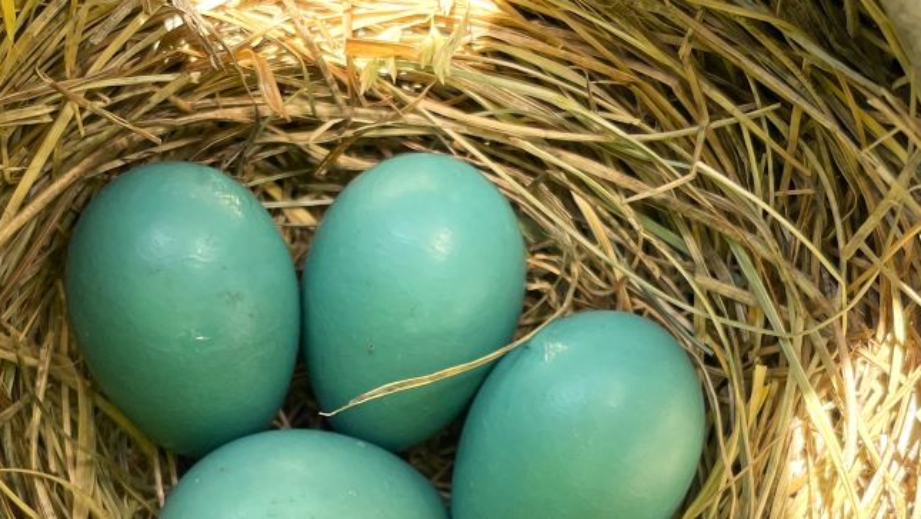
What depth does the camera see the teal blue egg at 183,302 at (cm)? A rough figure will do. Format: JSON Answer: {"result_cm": 18}
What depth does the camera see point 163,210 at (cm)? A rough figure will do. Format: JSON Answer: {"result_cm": 18}
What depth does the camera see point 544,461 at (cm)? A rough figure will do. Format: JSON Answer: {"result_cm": 18}
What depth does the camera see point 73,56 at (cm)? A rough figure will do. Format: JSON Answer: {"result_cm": 19}
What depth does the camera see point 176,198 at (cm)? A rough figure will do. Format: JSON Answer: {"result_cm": 18}
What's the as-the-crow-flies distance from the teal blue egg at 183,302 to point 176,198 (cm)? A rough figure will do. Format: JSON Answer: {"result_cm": 1}
